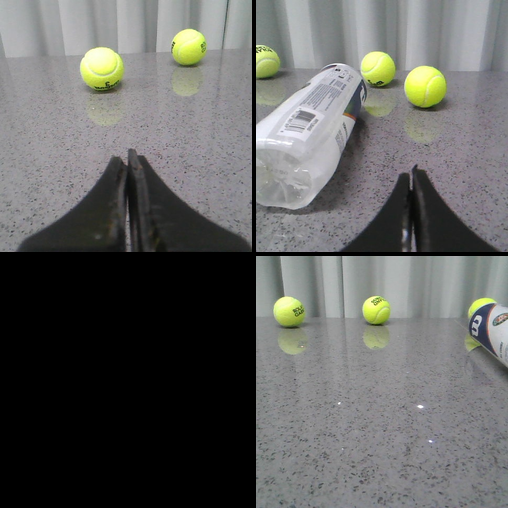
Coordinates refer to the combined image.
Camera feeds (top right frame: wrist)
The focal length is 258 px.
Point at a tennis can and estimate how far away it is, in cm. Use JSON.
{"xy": [304, 134], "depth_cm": 20.0}
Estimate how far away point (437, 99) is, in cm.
39.6
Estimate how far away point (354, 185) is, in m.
0.240
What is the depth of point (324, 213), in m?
0.210
